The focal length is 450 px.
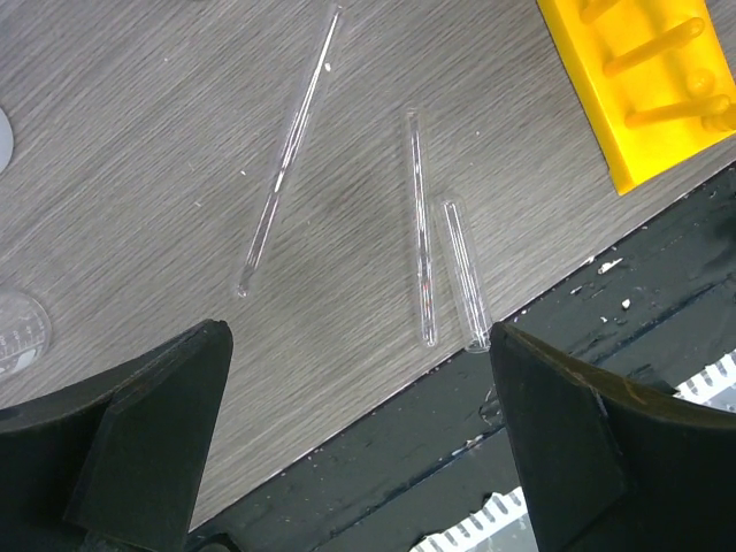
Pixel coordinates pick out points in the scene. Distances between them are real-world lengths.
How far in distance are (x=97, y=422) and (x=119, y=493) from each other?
0.056 feet

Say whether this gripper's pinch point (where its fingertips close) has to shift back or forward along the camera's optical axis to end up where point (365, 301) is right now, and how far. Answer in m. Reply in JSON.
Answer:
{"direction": "forward", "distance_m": 0.141}

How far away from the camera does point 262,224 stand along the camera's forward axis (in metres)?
0.281

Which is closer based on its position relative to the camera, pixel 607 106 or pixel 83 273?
pixel 607 106

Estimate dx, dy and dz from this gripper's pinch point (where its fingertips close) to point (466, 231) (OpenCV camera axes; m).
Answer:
(0.064, -0.047, 0.132)

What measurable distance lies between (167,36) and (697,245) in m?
0.350

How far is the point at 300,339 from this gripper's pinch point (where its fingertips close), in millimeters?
153

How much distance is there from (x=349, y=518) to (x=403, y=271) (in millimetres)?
181

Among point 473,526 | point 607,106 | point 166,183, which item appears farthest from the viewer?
point 473,526

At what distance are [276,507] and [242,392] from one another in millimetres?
89

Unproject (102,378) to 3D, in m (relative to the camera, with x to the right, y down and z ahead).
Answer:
(-0.058, 0.022, 0.097)

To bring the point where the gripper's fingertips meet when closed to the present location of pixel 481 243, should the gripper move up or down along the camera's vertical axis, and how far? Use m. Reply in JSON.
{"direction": "up", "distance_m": 0.040}

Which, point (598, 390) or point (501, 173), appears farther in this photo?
point (501, 173)

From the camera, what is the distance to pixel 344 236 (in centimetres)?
28.3

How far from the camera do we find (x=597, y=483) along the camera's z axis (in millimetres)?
83

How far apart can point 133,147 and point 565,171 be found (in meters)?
0.264

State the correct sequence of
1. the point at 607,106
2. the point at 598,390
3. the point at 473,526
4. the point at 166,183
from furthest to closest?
the point at 473,526 → the point at 166,183 → the point at 607,106 → the point at 598,390

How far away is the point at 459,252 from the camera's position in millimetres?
284

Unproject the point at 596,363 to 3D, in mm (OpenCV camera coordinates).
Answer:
(151, 57, 298)

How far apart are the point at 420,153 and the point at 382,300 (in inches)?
3.71

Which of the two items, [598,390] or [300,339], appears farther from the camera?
[300,339]

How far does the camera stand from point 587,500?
0.087 m

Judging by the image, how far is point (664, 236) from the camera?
0.931ft

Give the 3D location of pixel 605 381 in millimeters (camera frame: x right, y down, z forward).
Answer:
(51, 22, 96)

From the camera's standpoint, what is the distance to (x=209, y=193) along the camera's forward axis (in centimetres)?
27.8

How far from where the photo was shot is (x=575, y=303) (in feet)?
0.956

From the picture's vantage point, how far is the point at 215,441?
0.308 m
